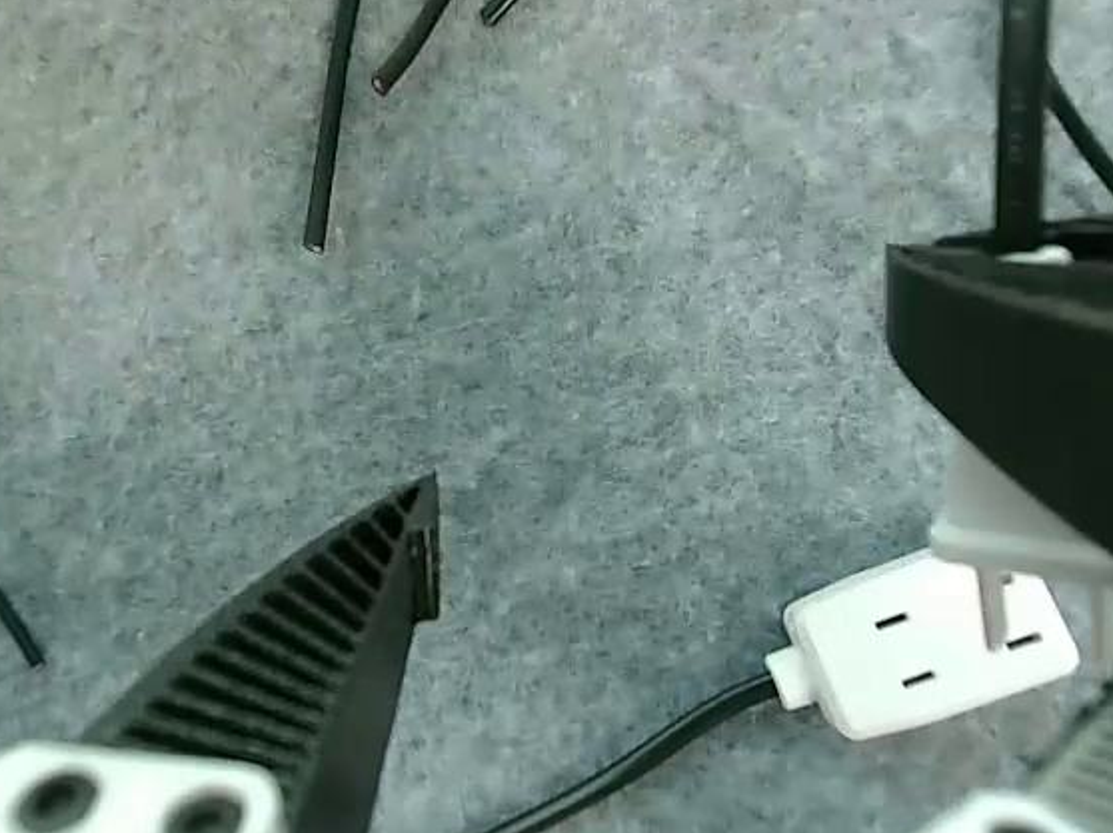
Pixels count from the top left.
What is the true length of the small white plug near (890, 652), not its size in pixels?
a) 3.2 centimetres
b) 5.6 centimetres
Answer: b
Give the depth of the small white plug near (890, 652) relative to the camera.
a) 8.3 centimetres
b) 18.0 centimetres
Answer: b
